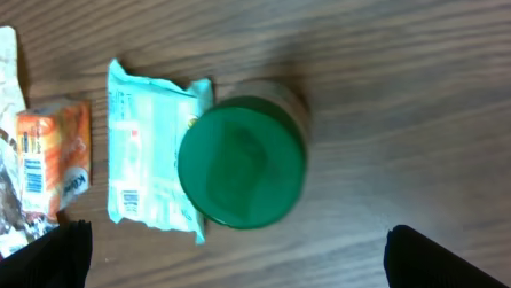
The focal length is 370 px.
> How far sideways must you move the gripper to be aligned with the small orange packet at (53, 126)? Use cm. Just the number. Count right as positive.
-12.6
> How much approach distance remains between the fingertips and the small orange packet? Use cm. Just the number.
14.8
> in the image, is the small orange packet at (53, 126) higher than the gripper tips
yes
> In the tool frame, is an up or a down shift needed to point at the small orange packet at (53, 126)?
down
